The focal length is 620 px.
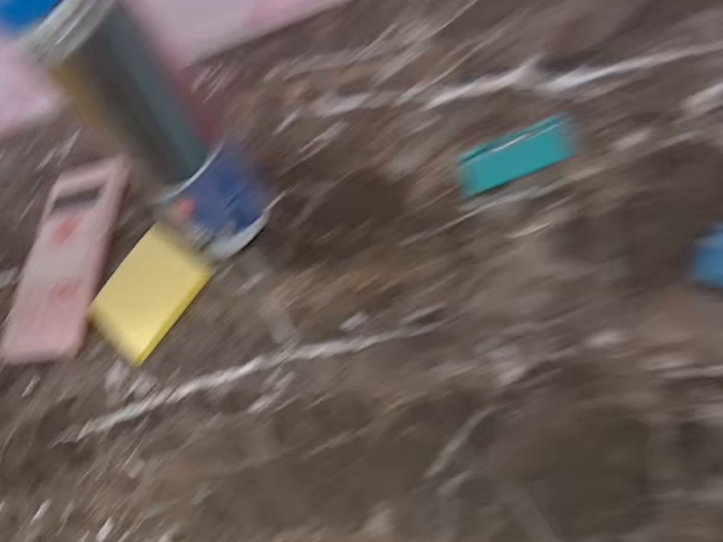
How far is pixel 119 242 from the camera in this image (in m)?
0.476

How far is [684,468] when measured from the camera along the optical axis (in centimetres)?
28.5

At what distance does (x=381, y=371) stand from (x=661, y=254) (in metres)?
0.139

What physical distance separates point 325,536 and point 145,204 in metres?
0.298

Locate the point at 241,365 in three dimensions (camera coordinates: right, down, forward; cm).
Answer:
(-7.7, 5.6, 37.9)

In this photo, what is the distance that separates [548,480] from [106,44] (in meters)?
0.284

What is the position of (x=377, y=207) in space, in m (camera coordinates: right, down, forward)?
(0.005, -0.035, 0.406)

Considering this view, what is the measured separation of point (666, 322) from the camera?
318 mm

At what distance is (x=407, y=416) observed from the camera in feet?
1.082

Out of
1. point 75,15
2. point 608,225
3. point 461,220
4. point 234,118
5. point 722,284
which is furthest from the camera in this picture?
point 234,118

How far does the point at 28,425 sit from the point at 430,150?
334 mm

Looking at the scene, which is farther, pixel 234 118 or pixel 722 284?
pixel 234 118

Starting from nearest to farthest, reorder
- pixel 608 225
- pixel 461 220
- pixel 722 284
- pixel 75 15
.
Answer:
pixel 75 15
pixel 722 284
pixel 608 225
pixel 461 220

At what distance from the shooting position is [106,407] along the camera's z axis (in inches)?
15.65

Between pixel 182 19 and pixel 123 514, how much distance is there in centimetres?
42.2

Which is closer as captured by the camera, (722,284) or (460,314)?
(722,284)

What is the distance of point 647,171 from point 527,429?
0.140 meters

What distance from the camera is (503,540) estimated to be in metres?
0.287

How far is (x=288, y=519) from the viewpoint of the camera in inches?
12.58

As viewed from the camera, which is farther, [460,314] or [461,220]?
[461,220]

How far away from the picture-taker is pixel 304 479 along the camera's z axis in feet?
1.077

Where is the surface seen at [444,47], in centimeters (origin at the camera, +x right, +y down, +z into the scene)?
(4.8, -13.5, 45.5)

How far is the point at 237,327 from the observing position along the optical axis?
39.5 cm
